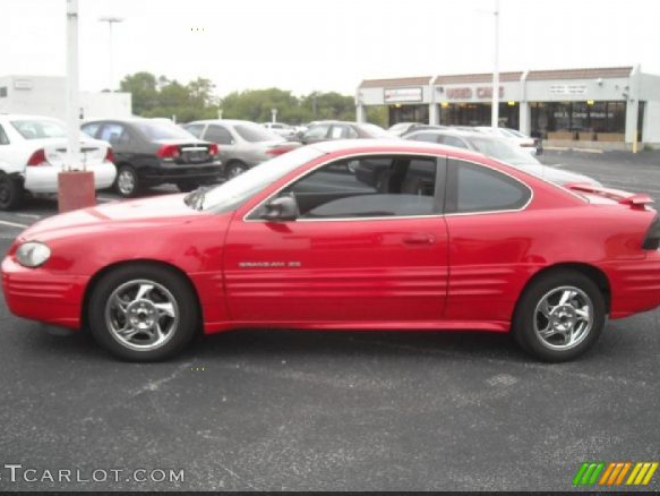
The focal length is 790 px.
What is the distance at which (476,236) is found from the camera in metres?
5.22

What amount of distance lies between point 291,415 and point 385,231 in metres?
1.42

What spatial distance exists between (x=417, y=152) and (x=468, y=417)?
1.91 meters

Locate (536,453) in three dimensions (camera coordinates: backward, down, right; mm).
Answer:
(-3939, 1023, 1026)

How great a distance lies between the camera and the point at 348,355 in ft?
17.9

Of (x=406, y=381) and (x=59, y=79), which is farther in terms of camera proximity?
(x=59, y=79)

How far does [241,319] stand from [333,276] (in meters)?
0.66

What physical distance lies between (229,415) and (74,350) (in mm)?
1606

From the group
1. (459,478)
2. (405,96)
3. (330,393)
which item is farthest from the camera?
(405,96)

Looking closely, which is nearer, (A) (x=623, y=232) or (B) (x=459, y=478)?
(B) (x=459, y=478)

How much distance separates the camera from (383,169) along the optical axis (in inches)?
211

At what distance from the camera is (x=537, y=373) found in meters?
5.17

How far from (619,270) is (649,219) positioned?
458 millimetres

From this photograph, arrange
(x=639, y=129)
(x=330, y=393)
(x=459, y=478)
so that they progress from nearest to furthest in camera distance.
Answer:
(x=459, y=478), (x=330, y=393), (x=639, y=129)

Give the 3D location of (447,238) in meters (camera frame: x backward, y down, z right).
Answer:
(-5.19, -0.06, 0.77)

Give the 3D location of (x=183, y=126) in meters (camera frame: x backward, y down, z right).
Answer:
(-19.50, -3.01, -3.61)

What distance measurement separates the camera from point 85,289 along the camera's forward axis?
199 inches

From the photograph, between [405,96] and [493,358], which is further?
[405,96]

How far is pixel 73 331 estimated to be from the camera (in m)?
5.18

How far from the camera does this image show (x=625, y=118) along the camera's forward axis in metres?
47.6

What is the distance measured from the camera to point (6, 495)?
3427 millimetres

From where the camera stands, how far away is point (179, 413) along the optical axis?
4.33 meters

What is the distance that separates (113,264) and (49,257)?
43 centimetres
